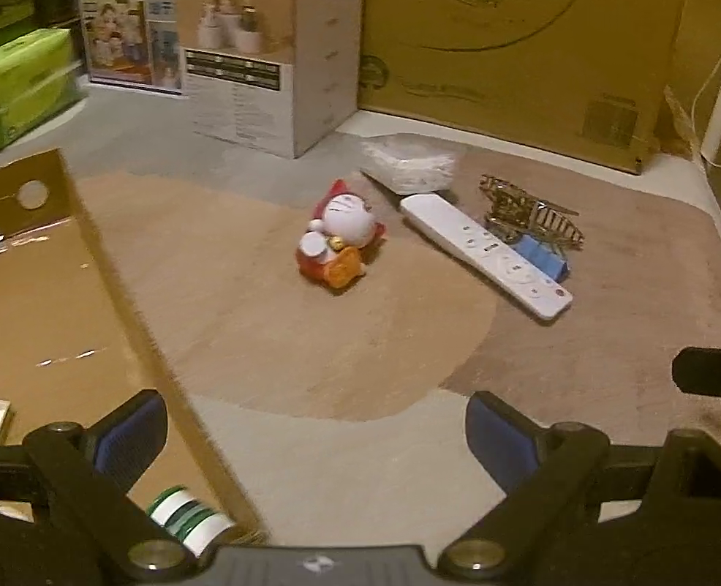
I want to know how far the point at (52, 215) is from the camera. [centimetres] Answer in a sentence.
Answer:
The point at (52, 215) is at a depth of 38.2 cm.
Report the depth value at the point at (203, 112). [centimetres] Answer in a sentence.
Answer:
Seen from the camera, the point at (203, 112) lies at a depth of 49.4 cm.
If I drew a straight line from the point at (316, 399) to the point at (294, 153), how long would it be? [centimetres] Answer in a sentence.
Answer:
The distance of the point at (316, 399) from the point at (294, 153) is about 26.4 cm.
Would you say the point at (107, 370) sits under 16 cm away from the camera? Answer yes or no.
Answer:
No
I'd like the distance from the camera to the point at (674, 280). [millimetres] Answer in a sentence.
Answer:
From where the picture was taken, the point at (674, 280) is about 394 mm away.
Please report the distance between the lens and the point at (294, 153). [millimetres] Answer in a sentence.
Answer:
The point at (294, 153) lies at roughly 481 mm from the camera.
